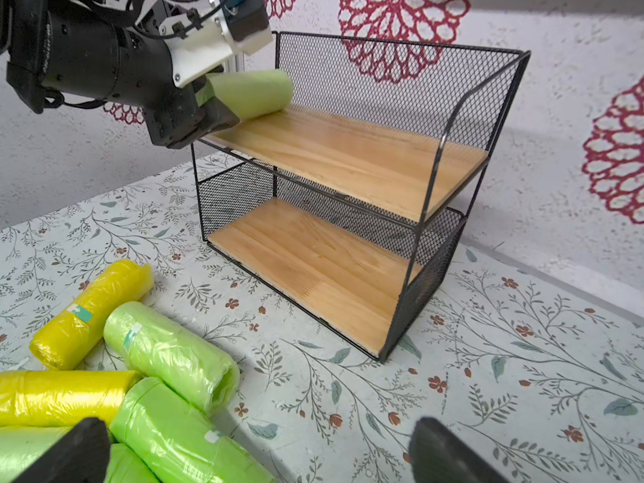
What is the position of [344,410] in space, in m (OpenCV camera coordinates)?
(0.018, 0.149, 0.318)

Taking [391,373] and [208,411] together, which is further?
[391,373]

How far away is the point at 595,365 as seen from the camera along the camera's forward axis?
0.394m

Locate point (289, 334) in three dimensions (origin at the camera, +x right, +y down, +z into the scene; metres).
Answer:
(-0.040, 0.100, 0.377)

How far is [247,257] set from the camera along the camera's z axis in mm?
452

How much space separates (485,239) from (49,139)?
78.1 centimetres

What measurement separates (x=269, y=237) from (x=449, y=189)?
0.264 m

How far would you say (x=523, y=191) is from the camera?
0.523 m

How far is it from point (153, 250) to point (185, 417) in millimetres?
292

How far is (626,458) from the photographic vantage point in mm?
323

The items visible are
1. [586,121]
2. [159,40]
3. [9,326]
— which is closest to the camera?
[159,40]

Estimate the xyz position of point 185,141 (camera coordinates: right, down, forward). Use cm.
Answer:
(-13.7, -9.4, 31.1)

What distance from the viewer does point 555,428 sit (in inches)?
13.19

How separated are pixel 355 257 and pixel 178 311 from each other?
0.805 ft

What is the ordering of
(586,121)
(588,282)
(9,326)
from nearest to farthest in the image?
(9,326) → (586,121) → (588,282)

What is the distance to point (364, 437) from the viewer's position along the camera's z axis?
302 millimetres

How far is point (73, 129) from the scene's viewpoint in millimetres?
567

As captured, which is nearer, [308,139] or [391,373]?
[391,373]

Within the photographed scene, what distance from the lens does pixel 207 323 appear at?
375 mm

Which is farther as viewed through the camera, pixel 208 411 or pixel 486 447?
pixel 486 447

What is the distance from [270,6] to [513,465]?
755mm

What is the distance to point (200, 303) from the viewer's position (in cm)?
39.7

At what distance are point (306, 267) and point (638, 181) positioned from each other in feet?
1.247
